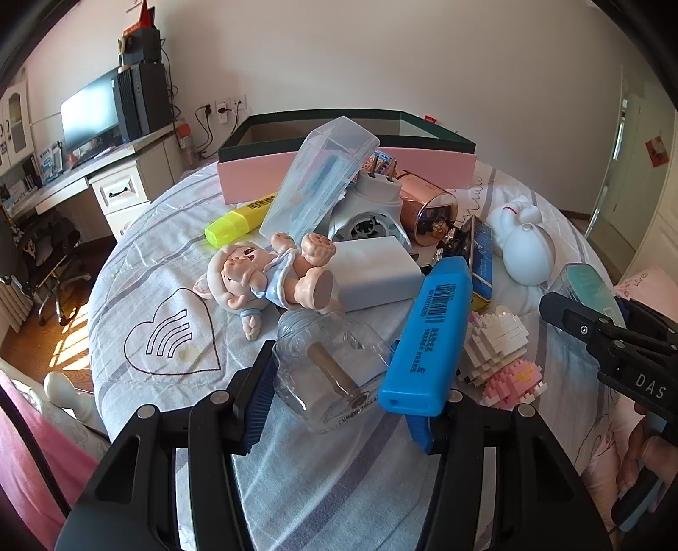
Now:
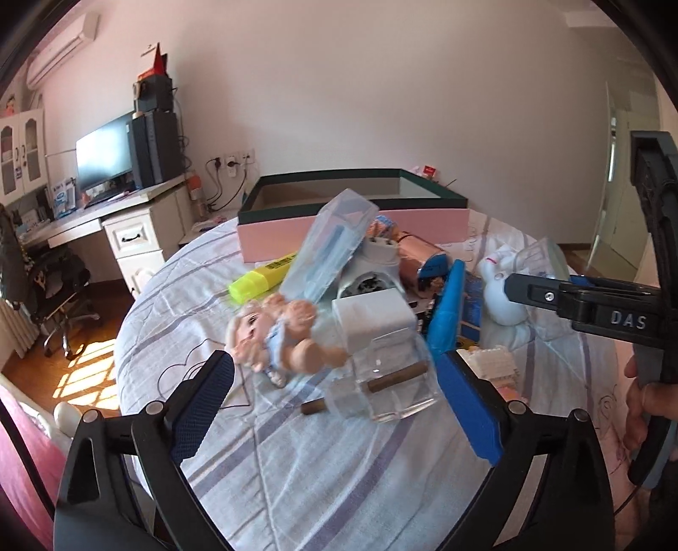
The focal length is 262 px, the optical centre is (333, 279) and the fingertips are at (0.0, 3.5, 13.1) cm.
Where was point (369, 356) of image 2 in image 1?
[361, 316]
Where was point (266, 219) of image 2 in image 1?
[249, 155]
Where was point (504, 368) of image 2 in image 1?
[516, 337]
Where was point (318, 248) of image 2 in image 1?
[306, 182]
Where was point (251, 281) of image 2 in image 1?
[230, 222]
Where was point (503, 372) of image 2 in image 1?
[516, 342]
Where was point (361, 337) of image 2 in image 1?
[356, 291]
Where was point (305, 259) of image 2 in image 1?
[291, 195]
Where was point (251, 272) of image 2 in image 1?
[231, 213]
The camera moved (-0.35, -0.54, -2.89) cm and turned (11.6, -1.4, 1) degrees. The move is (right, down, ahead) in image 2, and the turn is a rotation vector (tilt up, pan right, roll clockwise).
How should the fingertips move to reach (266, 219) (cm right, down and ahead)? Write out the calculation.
In image 1: (249, 155)
Lens distortion: too large to triangulate
Depth ≈ 26.8 cm
Right of the camera ≈ -7.1 cm
Down from the camera ≈ -6.4 cm
Offset = (right, down, depth) - fingertips = (-7.1, -6.4, 26.8) - (0.0, 3.5, 13.1) = (-7.1, -9.9, 13.7) cm
Between the fingers? no
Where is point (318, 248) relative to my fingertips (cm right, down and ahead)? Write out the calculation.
In image 1: (306, 182)
Lens distortion: too large to triangulate
Depth ≈ 18.1 cm
Right of the camera = (x - centre x) * depth / focal length = (318 - 333) * 18.1 / 262 = -1.0 cm
Down from the camera = (y - centre y) * depth / focal length = (248 - 279) * 18.1 / 262 = -2.1 cm
Offset = (right, down, depth) - fingertips = (-1.0, -2.1, 18.1) - (0.0, 3.5, 13.1) = (-1.0, -5.6, 5.0) cm
Between the fingers? no
